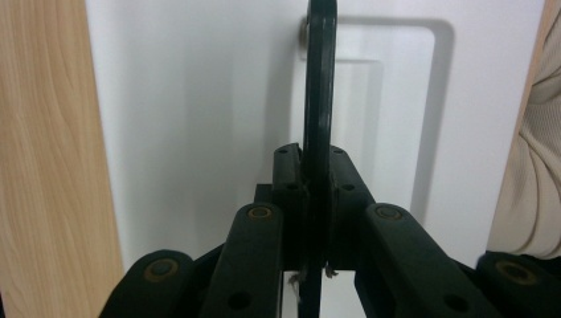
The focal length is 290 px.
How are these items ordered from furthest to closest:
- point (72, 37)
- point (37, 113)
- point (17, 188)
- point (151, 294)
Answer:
1. point (17, 188)
2. point (37, 113)
3. point (72, 37)
4. point (151, 294)

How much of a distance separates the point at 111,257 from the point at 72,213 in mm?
72

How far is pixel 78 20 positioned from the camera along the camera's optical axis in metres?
0.293

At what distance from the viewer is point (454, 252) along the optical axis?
182mm

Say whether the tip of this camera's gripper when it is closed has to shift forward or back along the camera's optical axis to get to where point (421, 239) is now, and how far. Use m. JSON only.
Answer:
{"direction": "back", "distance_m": 0.050}

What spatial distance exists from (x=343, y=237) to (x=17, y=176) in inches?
17.02

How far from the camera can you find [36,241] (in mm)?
369

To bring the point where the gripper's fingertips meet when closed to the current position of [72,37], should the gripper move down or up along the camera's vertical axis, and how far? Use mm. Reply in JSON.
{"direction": "up", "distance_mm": 135}

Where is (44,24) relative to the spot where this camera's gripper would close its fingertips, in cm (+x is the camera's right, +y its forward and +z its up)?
(-25.7, 18.5, 14.9)

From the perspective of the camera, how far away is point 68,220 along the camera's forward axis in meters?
0.355

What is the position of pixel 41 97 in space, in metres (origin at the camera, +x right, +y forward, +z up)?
(-0.268, 0.319, 0.069)

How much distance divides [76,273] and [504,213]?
0.532 metres

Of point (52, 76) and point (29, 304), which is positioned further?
point (29, 304)

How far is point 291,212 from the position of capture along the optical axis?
80mm

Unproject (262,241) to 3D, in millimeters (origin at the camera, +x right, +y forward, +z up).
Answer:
(-4, 64, -18)

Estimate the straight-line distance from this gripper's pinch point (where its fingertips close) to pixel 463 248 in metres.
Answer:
0.135

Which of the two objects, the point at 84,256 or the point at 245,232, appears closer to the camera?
the point at 245,232

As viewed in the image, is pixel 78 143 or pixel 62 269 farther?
pixel 62 269

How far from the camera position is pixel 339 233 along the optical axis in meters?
0.079

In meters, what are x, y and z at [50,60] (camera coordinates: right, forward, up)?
(-0.248, 0.307, 0.107)

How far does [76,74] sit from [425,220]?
361mm

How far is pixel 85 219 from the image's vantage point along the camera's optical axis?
351mm

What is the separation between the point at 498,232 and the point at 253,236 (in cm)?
38.2

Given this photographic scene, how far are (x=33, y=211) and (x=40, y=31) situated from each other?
0.216 meters

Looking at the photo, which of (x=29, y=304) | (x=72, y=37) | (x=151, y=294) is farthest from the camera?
(x=29, y=304)

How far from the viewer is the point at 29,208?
358mm

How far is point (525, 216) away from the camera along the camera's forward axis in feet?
1.055
